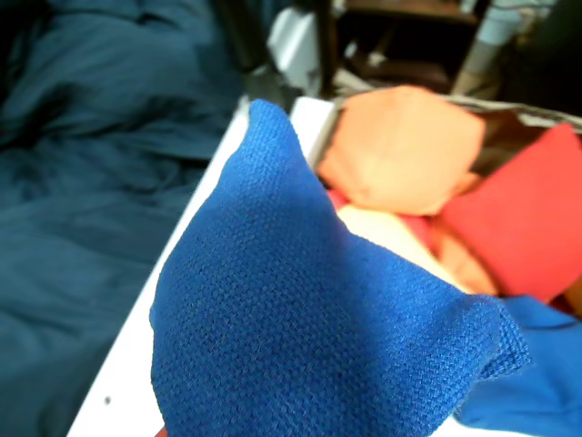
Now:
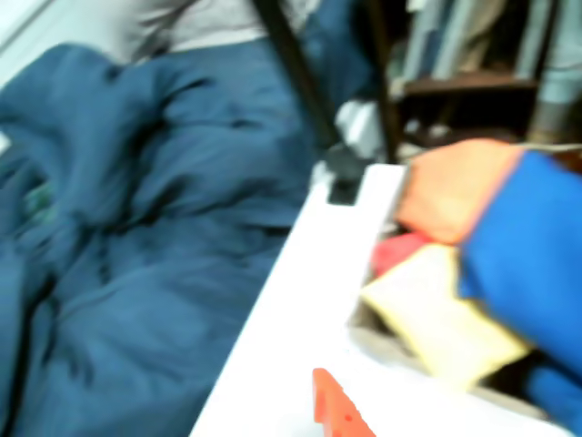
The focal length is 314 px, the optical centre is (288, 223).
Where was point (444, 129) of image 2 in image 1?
[381, 59]
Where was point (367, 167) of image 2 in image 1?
[295, 101]
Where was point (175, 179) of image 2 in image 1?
[58, 89]
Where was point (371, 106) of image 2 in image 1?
[309, 18]
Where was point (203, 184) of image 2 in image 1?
[96, 98]
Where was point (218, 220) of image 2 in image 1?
[118, 147]
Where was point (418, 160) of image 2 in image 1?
[347, 102]
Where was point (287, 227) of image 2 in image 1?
[207, 159]
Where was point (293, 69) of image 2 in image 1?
out of view
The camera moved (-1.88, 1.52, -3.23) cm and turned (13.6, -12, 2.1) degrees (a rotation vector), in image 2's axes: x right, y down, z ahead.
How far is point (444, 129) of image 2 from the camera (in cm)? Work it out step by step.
Match in image 1: (381, 59)
Lens distortion: small
With the camera's turn undone = (381, 59) rotated by (-13.6, 12, -2.1) degrees = (441, 131)
Disparity in x = 441 - 444 = -3 px, too small to triangulate
Estimated depth ~ 62.0 cm
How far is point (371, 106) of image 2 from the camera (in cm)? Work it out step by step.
Match in image 1: (309, 18)
Lens distortion: small
With the camera's turn undone = (309, 18) rotated by (-13.6, 12, -2.1) degrees = (365, 105)
Disparity in x = 365 - 371 = -6 px, too small to triangulate
Estimated depth ~ 67.7 cm
